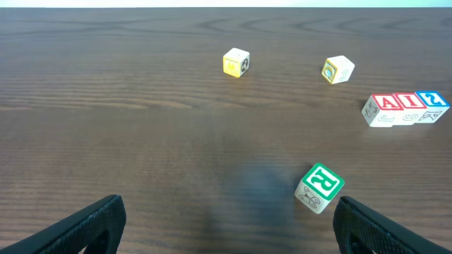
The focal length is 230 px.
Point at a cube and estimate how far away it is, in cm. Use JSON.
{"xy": [236, 58], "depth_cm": 34.1}
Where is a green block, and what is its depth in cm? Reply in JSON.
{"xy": [325, 183], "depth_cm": 20.7}
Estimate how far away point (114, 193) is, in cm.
23.0
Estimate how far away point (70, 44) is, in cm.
42.7
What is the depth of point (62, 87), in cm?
33.9
